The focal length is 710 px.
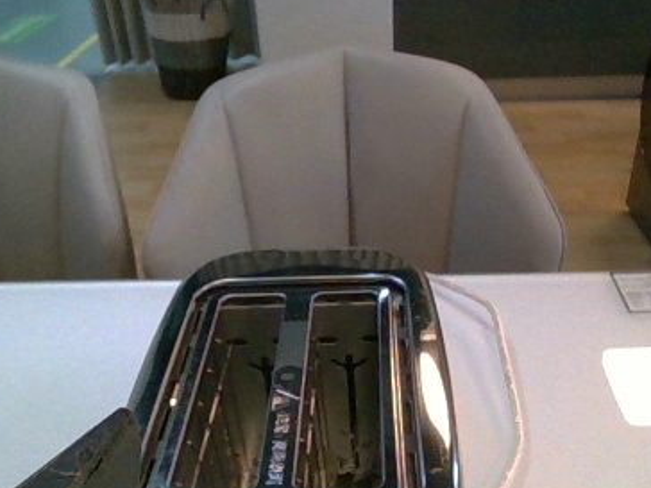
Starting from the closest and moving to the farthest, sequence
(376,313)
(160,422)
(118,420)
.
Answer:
(118,420), (160,422), (376,313)

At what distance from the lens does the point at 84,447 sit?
8.9cm

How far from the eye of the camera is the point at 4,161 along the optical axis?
38.46 inches

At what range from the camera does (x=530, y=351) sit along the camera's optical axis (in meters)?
0.648

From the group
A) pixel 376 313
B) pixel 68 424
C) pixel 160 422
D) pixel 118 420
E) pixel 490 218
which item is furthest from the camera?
pixel 490 218

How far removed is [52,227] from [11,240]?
0.078 m

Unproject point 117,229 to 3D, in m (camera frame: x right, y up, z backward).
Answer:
(-0.255, 0.017, -0.897)

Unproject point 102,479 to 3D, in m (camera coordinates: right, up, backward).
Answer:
(-0.027, -0.028, -0.086)

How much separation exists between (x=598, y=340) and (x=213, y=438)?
0.440m

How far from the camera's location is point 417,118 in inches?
35.57

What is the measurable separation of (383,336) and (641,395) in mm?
332

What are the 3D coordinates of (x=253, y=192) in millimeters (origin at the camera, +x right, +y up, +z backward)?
(-90, 65, -911)

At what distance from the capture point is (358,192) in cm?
93.8

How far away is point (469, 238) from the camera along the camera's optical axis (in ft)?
2.933

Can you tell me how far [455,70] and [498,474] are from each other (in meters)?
0.553

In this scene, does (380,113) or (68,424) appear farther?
(380,113)

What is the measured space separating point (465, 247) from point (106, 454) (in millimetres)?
838

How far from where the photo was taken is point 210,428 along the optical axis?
34.6 centimetres

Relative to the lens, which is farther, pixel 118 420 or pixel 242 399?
pixel 242 399

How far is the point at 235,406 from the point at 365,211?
1.812 feet

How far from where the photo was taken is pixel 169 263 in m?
0.838

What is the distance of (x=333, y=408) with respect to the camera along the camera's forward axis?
44.7cm

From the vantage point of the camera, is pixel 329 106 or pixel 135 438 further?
pixel 329 106
